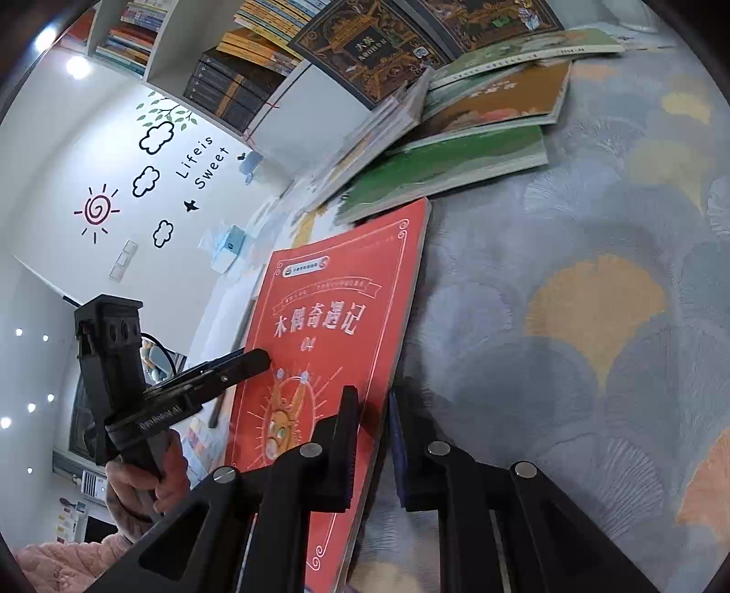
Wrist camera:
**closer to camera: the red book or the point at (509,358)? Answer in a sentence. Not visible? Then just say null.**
Looking at the red book and the point at (509,358), what sits nearer the lens is the point at (509,358).

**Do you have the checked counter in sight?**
Nope.

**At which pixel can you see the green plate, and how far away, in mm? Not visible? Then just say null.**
null

